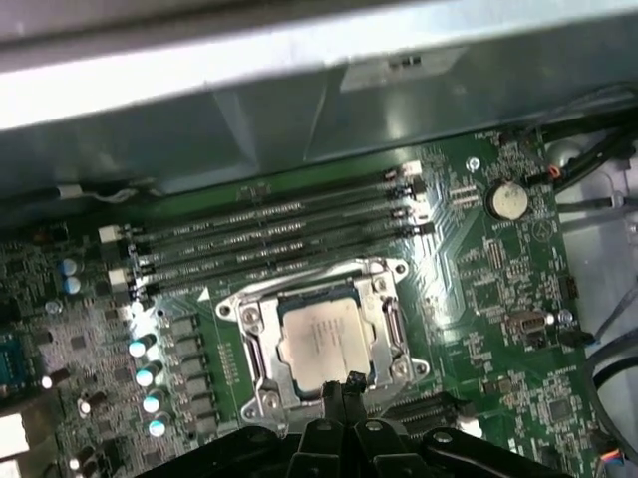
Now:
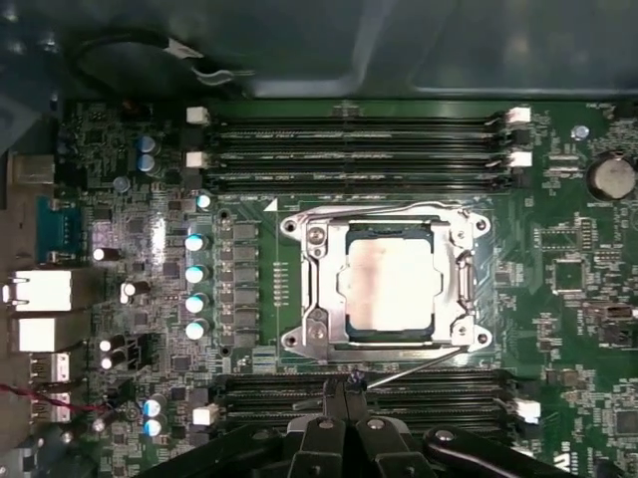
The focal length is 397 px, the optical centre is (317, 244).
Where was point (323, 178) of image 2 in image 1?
[246, 259]
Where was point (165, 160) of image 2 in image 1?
[92, 274]
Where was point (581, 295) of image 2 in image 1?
[501, 310]
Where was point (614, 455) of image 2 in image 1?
[554, 440]
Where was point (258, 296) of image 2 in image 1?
[210, 379]
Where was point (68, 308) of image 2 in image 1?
[26, 448]
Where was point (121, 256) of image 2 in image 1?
[70, 373]
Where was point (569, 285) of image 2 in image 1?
[489, 303]
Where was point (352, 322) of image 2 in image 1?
[300, 385]
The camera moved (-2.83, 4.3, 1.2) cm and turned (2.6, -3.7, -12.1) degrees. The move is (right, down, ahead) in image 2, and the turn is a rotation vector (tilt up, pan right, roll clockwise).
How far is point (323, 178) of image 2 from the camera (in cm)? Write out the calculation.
Match in image 1: (246, 259)
Lens distortion: small
Corrected for the turn = (246, 259) rotated by (-2.6, 3.7, 12.1) degrees = (268, 264)
Shift in y = 264 - 178 = 86 px
Pixels from centre = 264 - 244 = 20 px
Depth = (focal length × move down - pixels from centre × move ahead) / shift = (397 × 4.3 - 20 × 1.2) / 86 = (1707.1 - 24) / 86 = 1683.1 / 86 = 19.6 cm
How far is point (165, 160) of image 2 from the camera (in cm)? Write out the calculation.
Match in image 1: (92, 274)
Lens distortion: small
Corrected for the turn = (92, 274) rotated by (-2.6, 3.7, 12.1) degrees = (121, 247)
Shift in y = 247 - 160 = 87 px
Pixels from centre = 247 - 244 = 3 px
Depth = (focal length × move down - pixels from centre × move ahead) / shift = (397 × 4.3 - 3 × 1.2) / 87 = (1707.1 - 3.6) / 87 = 1703.5 / 87 = 19.6 cm
